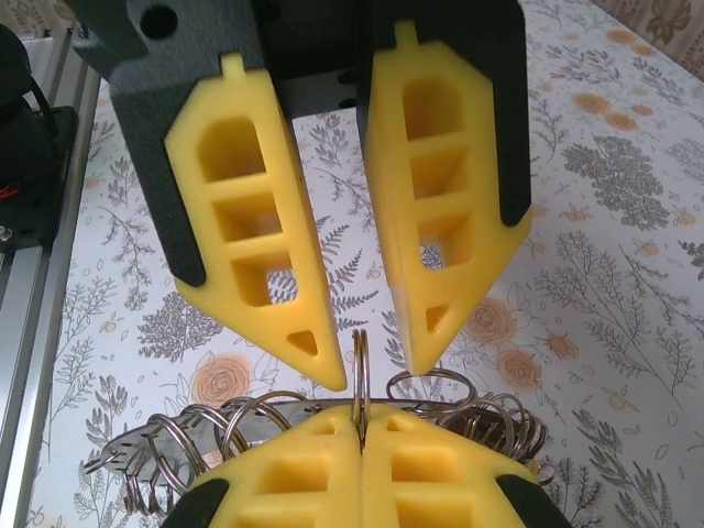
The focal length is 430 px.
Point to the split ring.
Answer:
(359, 369)

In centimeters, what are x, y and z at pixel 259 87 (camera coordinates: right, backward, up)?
(-1.7, -7.4, 3.0)

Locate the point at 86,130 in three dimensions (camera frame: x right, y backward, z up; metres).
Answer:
(-0.292, -0.462, 0.145)

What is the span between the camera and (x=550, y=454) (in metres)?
0.262

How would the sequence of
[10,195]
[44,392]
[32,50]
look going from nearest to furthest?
[44,392]
[10,195]
[32,50]

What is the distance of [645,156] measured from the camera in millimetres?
429

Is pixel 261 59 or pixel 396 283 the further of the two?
pixel 396 283

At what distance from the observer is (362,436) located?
77mm

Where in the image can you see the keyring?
[253,422]

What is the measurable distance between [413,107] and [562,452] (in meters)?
0.260

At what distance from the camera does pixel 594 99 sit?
0.490 metres

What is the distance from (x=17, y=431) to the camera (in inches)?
10.71

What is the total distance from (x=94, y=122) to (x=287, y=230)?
0.500 meters

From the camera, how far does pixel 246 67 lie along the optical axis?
73mm

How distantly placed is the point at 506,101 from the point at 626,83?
558 mm

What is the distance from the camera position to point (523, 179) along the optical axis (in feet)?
0.266

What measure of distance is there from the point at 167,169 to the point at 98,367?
11.00 inches

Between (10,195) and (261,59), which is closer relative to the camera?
(261,59)

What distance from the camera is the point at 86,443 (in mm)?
267
